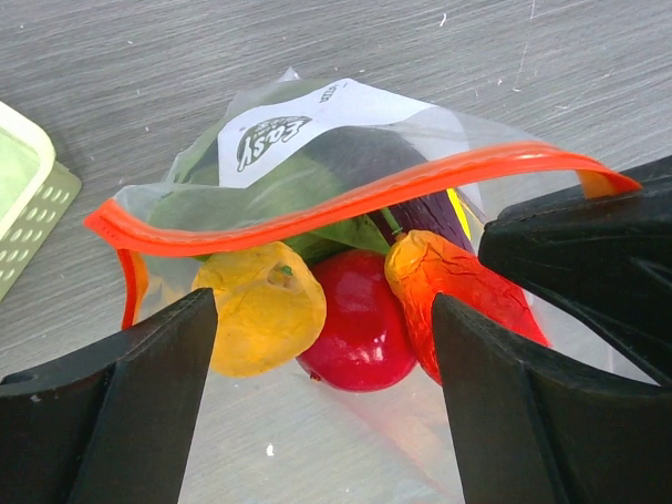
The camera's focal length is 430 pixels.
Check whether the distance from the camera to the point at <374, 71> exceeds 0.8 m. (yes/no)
No.
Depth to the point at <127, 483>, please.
8.5 cm.
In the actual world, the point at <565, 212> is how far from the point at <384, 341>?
11.8 cm.
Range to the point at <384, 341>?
19.9 cm.
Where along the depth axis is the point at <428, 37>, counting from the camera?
36.6 cm.
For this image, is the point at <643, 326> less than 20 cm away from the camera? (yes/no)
Yes.
